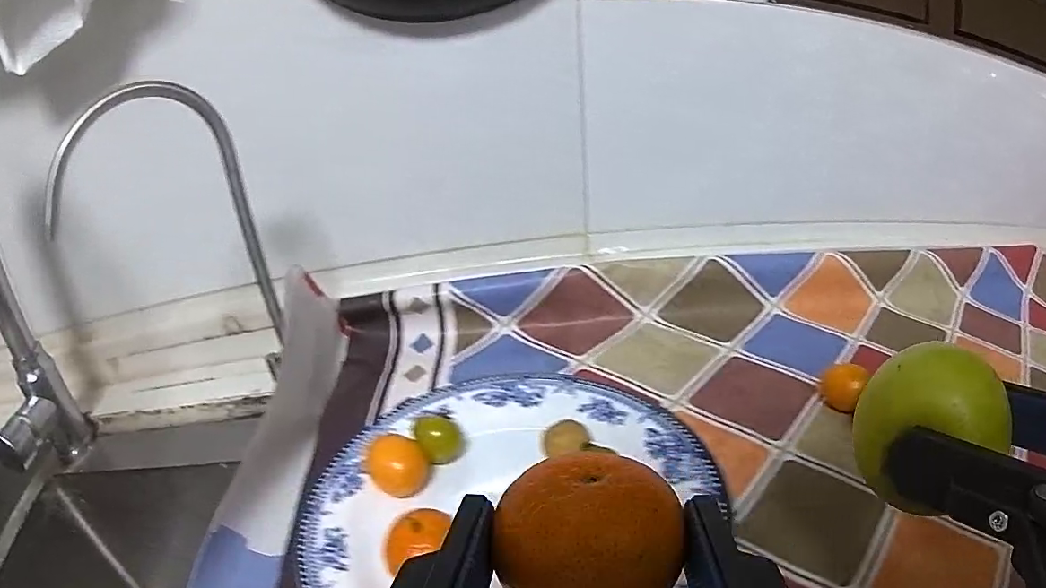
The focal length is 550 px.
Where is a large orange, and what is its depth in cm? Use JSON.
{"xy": [591, 526], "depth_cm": 10.2}
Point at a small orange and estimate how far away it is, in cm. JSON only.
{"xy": [396, 462], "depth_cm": 27.4}
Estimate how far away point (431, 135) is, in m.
0.359
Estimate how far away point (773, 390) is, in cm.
35.4
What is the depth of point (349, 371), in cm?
37.9
